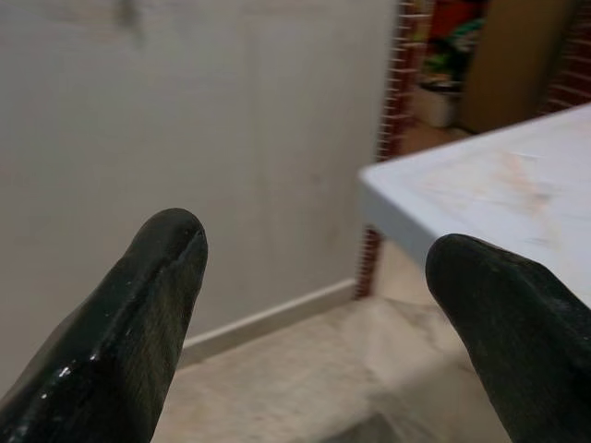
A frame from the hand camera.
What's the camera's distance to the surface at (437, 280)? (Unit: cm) Roughly 10.2 cm
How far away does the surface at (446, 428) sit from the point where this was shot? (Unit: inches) Roughly 34.0 in
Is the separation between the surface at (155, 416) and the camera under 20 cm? Yes
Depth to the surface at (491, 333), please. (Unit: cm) Roughly 7.7 cm
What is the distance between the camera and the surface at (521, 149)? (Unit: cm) Roughly 42.1 cm
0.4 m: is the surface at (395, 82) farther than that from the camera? Yes
